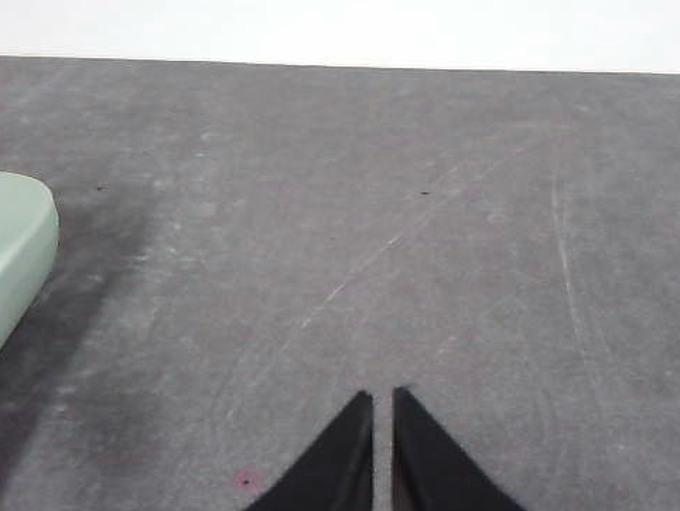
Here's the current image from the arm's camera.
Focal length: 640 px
For the spot at (x=6, y=319) versus the spot at (x=287, y=50), closer to the camera is the spot at (x=6, y=319).
The nearer to the camera, of the spot at (x=64, y=491) and the spot at (x=197, y=231), is the spot at (x=64, y=491).
The spot at (x=619, y=234) lies at roughly 408 mm from the camera.
Seen from the camera, the spot at (x=327, y=7) lies at a depth of 660 mm.
The range from the camera to the spot at (x=7, y=477) is 252 mm.
